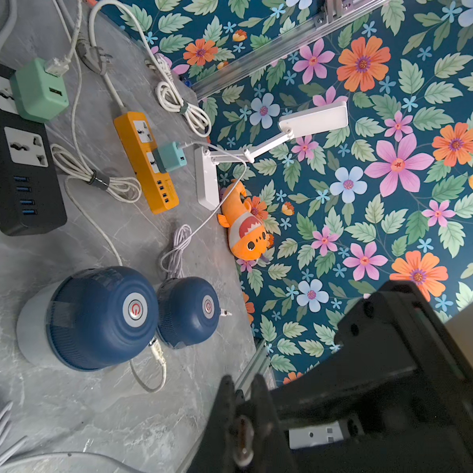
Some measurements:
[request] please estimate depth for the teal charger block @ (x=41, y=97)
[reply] 0.254 metres.
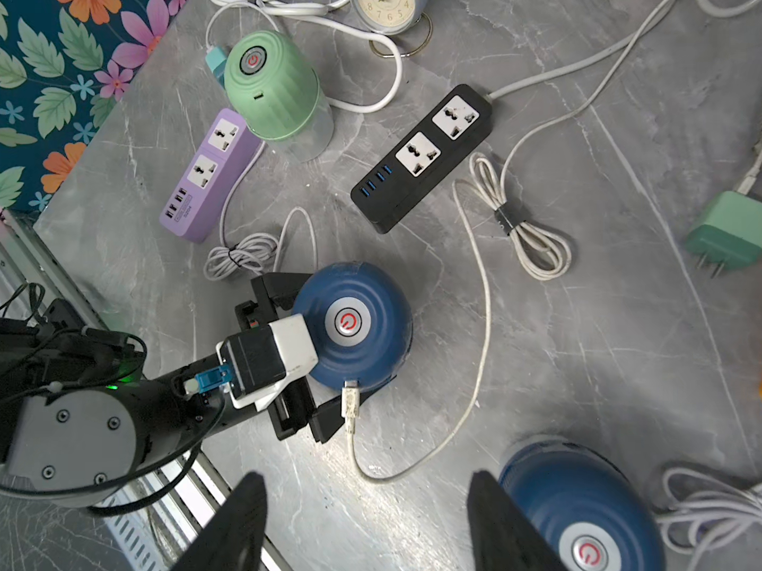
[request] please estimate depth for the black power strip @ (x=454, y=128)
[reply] 0.354 metres.
